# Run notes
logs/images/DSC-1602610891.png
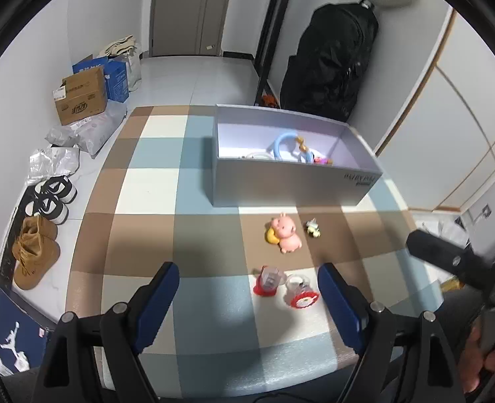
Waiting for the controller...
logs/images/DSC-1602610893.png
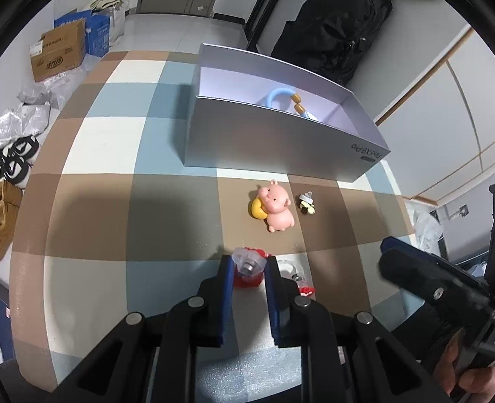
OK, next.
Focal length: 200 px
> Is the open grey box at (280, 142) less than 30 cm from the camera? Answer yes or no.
yes
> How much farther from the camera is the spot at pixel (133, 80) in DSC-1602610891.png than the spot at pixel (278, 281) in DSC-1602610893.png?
103.5 cm
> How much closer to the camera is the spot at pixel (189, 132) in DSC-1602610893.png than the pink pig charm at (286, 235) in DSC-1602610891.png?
5.5 cm
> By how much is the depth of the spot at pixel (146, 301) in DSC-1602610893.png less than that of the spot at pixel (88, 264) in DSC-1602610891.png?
3.8 cm
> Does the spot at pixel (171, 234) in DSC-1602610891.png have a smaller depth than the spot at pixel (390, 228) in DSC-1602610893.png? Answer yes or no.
yes
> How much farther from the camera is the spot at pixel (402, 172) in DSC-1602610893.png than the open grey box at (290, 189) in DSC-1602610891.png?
43.9 cm
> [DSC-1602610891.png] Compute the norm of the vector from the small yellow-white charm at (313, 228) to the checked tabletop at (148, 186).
roughly 17.6 cm
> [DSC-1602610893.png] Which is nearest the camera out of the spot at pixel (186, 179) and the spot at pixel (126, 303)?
the spot at pixel (126, 303)
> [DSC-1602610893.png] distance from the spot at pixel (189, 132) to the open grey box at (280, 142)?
roughly 6.2 cm
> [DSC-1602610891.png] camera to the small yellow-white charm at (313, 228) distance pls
roughly 19.6 cm
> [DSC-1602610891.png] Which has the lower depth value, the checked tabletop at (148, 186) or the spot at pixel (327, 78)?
the checked tabletop at (148, 186)
